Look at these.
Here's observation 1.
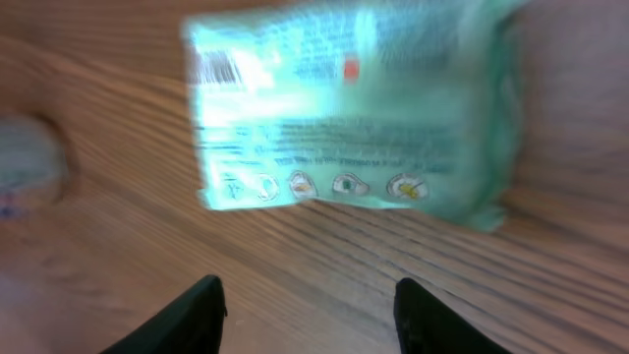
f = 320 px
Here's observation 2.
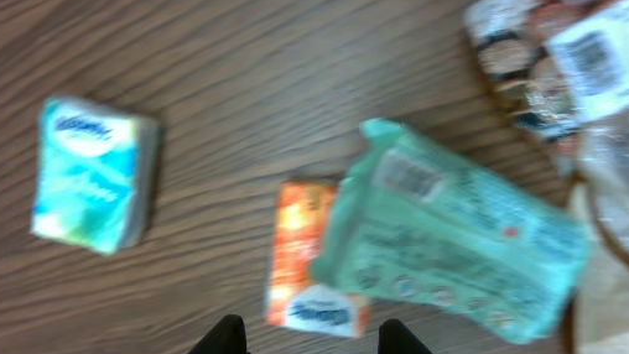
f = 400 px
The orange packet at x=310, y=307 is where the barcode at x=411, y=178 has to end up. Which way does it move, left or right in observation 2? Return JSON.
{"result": "left"}
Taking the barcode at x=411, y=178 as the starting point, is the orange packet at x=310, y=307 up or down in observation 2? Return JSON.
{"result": "down"}
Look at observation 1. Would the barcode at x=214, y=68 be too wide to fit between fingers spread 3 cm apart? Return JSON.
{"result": false}
